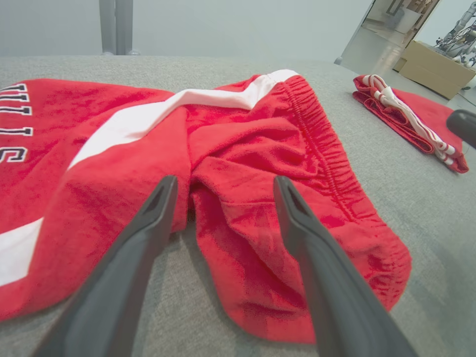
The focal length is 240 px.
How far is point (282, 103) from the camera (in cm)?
16.4
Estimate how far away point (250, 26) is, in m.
0.745
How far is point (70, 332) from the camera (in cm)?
5.0
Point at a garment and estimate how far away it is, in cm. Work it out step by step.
Location: (414, 115)
Edges: (354, 80), (461, 145)
Apparent size = √((461 - 354)² + (145 - 80)²) = 125 px
True size ≈ 17.3 cm
Depth = focal length · true size / apparent size = 240 · 17.3 / 125 = 33.2 cm
